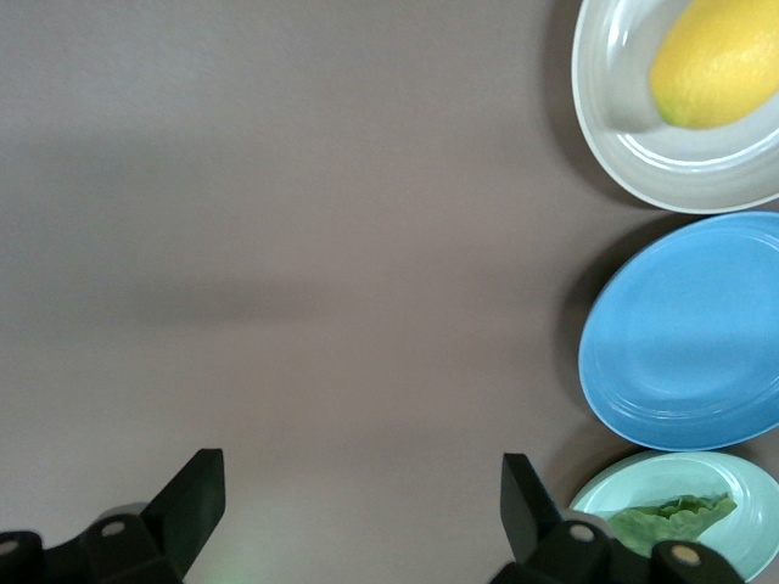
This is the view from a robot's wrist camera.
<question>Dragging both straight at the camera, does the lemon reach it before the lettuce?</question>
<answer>Yes.</answer>
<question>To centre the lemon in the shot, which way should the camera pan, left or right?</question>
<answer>Right.</answer>
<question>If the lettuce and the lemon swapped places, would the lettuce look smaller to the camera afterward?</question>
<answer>No.</answer>
